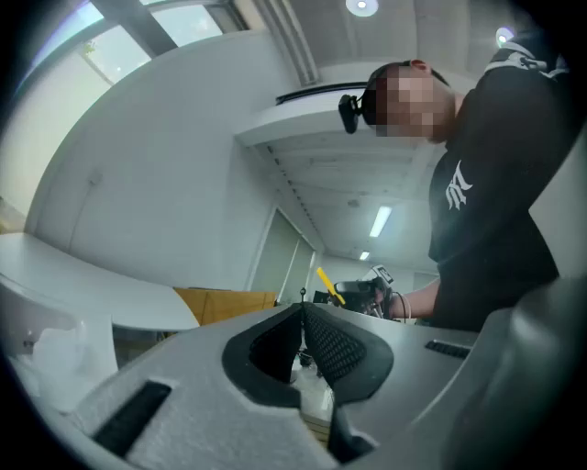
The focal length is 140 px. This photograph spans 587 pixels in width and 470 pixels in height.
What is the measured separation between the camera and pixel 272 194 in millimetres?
2006

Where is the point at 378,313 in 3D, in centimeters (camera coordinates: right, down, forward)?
(20.8, 19.7, 28.6)

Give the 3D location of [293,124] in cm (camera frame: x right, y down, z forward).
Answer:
(-0.4, -95.2, 101.4)

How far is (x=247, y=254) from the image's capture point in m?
1.731

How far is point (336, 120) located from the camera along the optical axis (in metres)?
0.895

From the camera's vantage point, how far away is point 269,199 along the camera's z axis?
1.956m

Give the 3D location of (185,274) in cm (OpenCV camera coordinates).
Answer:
(-97.1, 35.6, 102.8)

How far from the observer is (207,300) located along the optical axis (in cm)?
107.1

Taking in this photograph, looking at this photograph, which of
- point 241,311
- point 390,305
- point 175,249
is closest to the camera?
point 390,305

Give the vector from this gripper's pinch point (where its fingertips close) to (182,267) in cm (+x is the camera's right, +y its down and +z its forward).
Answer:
(-97.6, 23.7, 88.8)

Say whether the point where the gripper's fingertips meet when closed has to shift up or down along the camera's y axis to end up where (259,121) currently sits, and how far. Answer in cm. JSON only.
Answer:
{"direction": "up", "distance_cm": 116.0}

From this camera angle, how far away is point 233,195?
138.9 centimetres

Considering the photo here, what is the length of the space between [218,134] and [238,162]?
0.359m

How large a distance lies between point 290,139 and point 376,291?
1694 millimetres

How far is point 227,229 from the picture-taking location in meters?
1.388

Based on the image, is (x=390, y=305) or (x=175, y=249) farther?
(x=175, y=249)

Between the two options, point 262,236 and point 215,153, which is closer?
point 215,153

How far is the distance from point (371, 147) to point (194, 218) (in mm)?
1879

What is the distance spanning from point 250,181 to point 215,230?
728mm

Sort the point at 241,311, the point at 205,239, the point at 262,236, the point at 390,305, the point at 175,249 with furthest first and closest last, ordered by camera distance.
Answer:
the point at 262,236 → the point at 241,311 → the point at 205,239 → the point at 175,249 → the point at 390,305

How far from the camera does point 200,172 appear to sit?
39.75 inches

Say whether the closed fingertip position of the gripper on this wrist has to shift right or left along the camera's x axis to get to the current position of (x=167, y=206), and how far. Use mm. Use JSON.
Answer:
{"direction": "left", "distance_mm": 965}

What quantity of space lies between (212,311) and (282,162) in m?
1.962

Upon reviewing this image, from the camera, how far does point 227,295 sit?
1290mm

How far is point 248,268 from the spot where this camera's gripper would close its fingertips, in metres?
1.834

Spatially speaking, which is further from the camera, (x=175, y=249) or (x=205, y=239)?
(x=205, y=239)

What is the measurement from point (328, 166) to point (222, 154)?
1.248m
